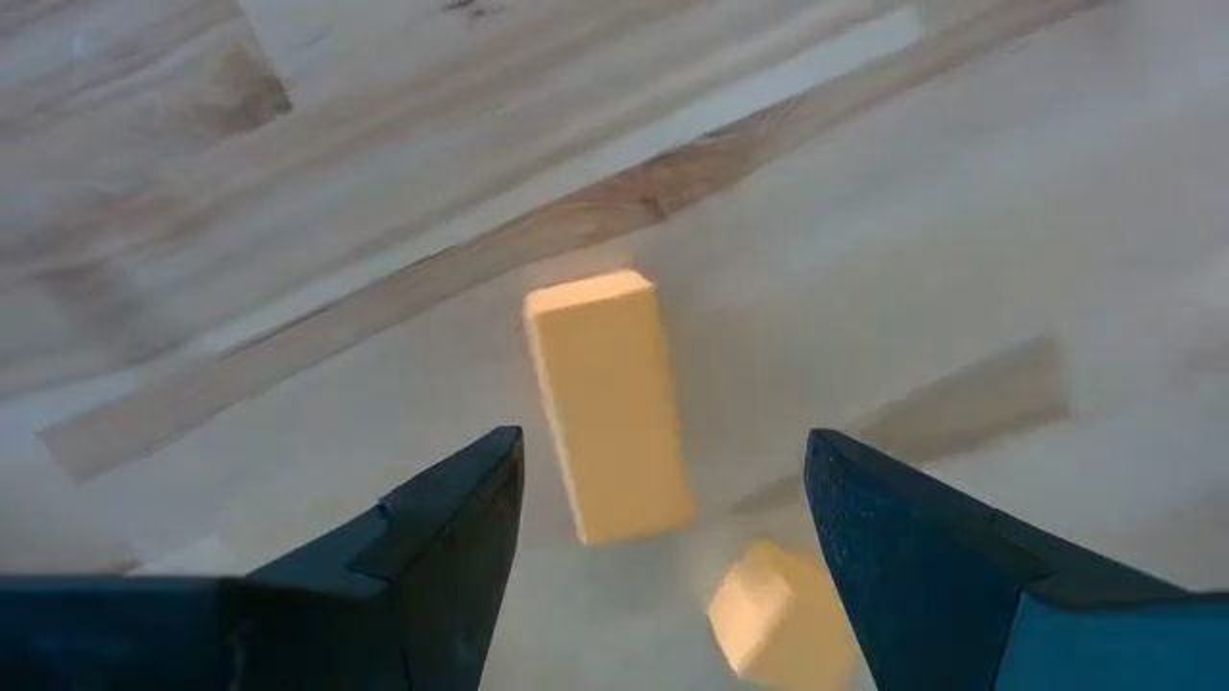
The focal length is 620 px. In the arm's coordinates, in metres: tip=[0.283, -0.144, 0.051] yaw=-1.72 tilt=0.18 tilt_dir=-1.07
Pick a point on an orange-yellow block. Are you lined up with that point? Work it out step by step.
Orange-yellow block: at (590, 317)
Going straight down, the gripper lands at: (641, 399)
Offset right in the image ≈ -0.011 m
Offset up in the image ≈ 0.020 m
Image right, in the arm's axes = (cos(yaw), sin(yaw)) = (cos(-1.72), sin(-1.72)) = (-0.149, -0.989)
Image up, in the arm's axes = (-sin(yaw), cos(yaw)) = (0.989, -0.149)
Move = offset right × image right + offset up × image up = -0.011 × (-0.149, -0.989) + 0.020 × (0.989, -0.149) = (0.021, 0.008) m
Target = tip + move = (0.283, -0.144) + (0.021, 0.008) = (0.304, -0.136) m
Length of the move = √(0.021² + 0.008²) = 0.022 m
Lined up (within 0.02 m)? 0.022 ≥ 0.02, so no
